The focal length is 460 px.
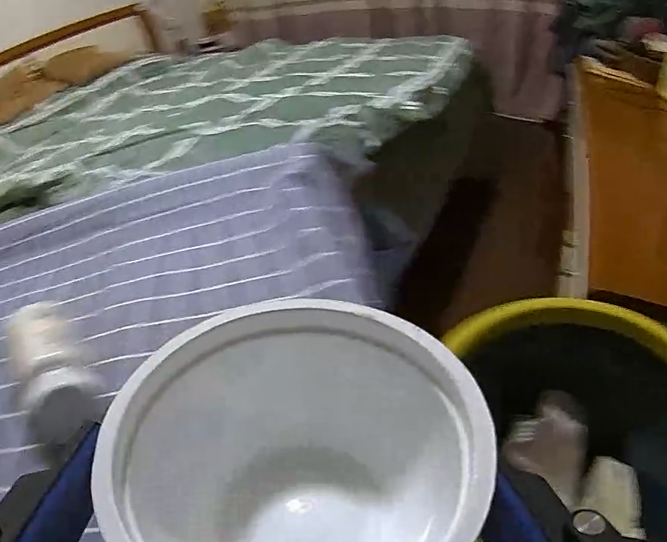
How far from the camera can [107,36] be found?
2.353 meters

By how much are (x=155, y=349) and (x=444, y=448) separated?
207mm

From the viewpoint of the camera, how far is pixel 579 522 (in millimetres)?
68

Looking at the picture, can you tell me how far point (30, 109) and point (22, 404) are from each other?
221.0cm

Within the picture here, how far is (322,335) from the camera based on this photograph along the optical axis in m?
0.108

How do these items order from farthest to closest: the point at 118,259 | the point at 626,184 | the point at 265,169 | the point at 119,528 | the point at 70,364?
1. the point at 626,184
2. the point at 265,169
3. the point at 118,259
4. the point at 70,364
5. the point at 119,528

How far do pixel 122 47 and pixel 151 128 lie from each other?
1.733 meters

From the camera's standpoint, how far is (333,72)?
149.7 centimetres

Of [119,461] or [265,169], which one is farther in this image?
[265,169]

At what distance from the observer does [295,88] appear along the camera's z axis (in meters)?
1.371

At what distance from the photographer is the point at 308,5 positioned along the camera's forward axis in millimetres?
2725

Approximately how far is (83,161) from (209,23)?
251.3 centimetres

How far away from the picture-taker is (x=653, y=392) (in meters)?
0.283

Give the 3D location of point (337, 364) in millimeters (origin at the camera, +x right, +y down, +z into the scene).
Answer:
(1, 22, 109)

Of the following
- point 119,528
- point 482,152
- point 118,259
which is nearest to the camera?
point 119,528

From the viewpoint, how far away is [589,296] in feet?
1.700

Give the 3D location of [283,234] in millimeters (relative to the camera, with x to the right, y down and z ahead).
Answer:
(-36, -27, 334)

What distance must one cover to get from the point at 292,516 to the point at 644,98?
5.149 ft

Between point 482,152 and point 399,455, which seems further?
point 482,152

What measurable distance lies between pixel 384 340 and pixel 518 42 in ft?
9.157

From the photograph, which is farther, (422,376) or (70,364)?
(70,364)

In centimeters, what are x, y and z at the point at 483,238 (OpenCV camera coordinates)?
(55.8, -12.4, 165.1)

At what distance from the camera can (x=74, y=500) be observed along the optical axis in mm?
77
